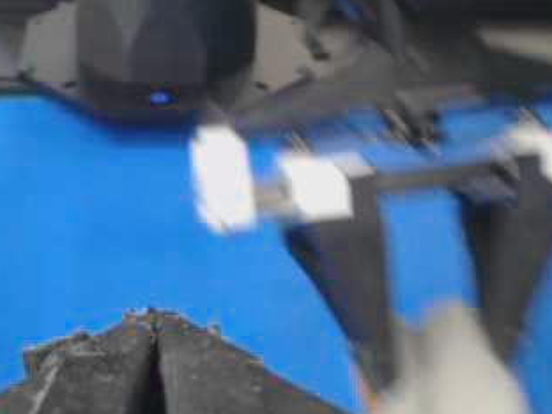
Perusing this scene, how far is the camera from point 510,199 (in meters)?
0.394

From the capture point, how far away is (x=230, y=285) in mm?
636

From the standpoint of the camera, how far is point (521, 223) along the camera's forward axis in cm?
39.3

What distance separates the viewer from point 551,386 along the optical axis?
1.901 ft

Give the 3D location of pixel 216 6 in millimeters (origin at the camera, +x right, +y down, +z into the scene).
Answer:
(-38, -128, 746)

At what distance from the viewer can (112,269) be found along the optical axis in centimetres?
64.3

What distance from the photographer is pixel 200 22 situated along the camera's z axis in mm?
746

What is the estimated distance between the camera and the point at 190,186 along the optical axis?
719 millimetres

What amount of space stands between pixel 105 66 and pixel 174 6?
2.77 inches

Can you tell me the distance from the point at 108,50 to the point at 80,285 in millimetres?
199

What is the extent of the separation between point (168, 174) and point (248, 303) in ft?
0.459

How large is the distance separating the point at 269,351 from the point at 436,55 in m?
0.230

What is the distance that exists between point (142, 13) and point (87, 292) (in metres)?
0.206

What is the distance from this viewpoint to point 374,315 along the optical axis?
38.2 centimetres

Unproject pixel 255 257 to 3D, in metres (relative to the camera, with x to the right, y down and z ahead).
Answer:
(-0.012, 0.029, 0.660)

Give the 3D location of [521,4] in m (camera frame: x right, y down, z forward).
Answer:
(0.193, -0.160, 0.950)

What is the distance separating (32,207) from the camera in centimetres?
69.0
